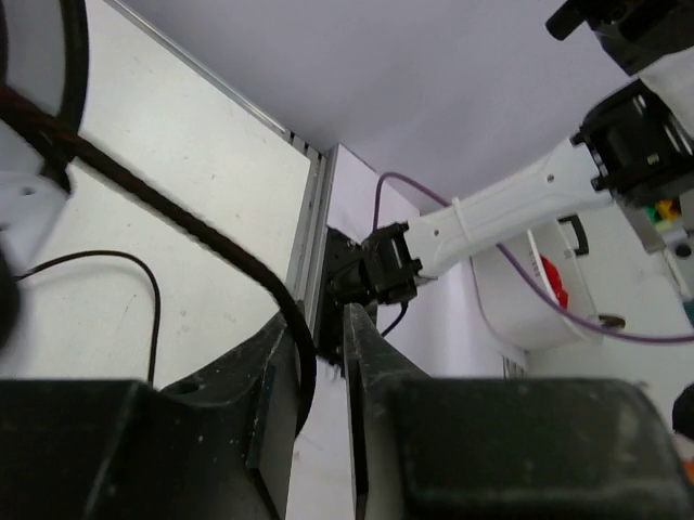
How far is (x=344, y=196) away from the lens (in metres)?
0.692

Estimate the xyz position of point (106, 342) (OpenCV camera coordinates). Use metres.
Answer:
(-0.196, 0.067, 0.357)

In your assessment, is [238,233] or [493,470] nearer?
[493,470]

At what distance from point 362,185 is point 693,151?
18.90 inches

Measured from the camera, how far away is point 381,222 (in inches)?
29.06

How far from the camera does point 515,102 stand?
25.80 inches

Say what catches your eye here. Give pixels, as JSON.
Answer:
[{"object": "black cable", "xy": [185, 222]}]

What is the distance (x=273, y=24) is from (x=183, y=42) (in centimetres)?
13.2

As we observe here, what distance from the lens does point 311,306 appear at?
54.7 cm

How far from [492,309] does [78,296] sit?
740 millimetres

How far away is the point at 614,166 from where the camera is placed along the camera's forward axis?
0.358 m

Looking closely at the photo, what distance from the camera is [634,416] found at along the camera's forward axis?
0.033 metres

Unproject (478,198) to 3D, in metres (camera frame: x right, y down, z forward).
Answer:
(0.143, -0.067, 0.433)

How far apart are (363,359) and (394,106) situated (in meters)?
0.651

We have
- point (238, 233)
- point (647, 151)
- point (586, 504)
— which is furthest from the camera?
point (238, 233)

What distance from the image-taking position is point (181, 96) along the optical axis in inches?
20.95

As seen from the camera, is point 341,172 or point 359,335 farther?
point 341,172

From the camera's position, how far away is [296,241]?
22.85 inches
